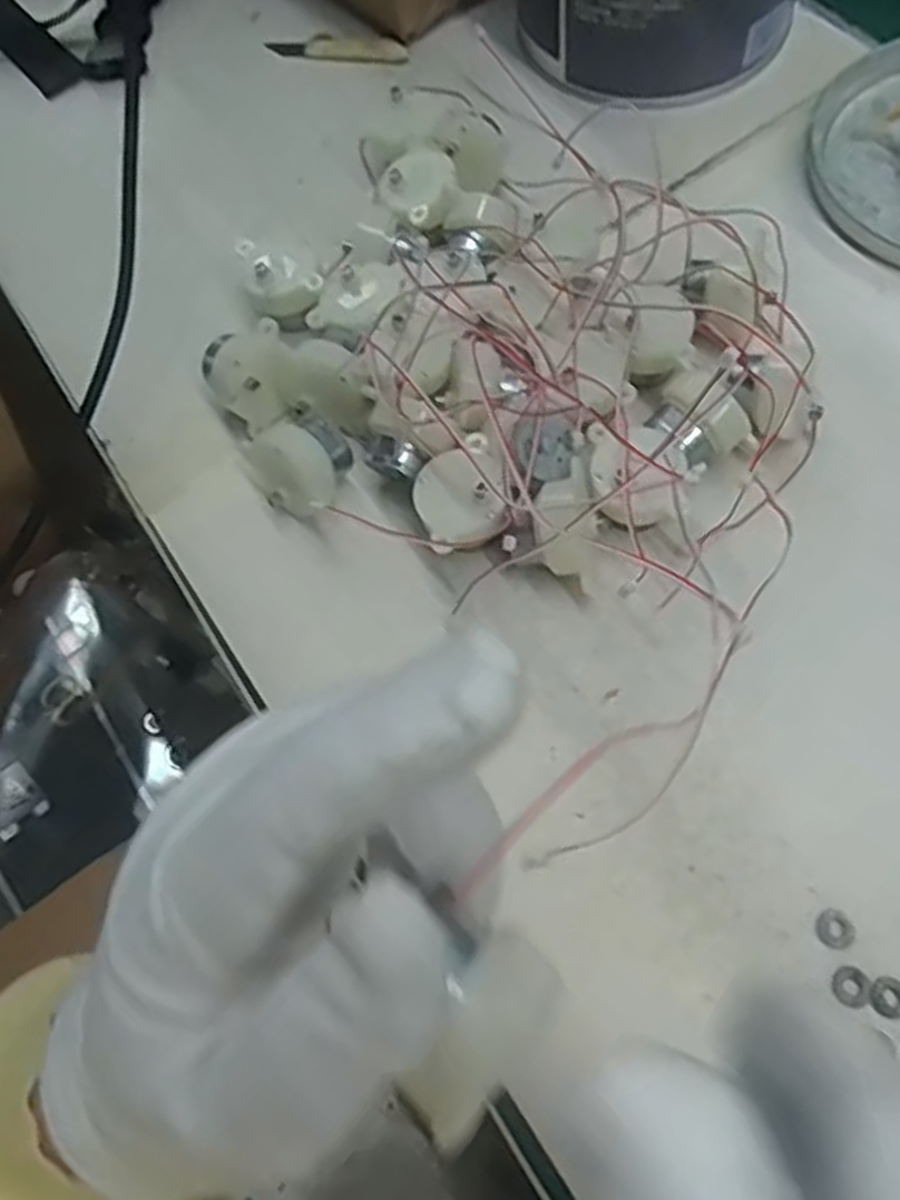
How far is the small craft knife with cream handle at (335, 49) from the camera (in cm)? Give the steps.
Endpoints: (264, 44), (408, 51)
Physical size: about 7.3 cm
Apparent size = sqrt((408 - 264)^2 + (51 - 44)^2) = 144 px
Focal length: about 890 px
Distance from the camera = focal length * physical size / apparent size = 890 * 7.3 / 144 = 45.1 cm
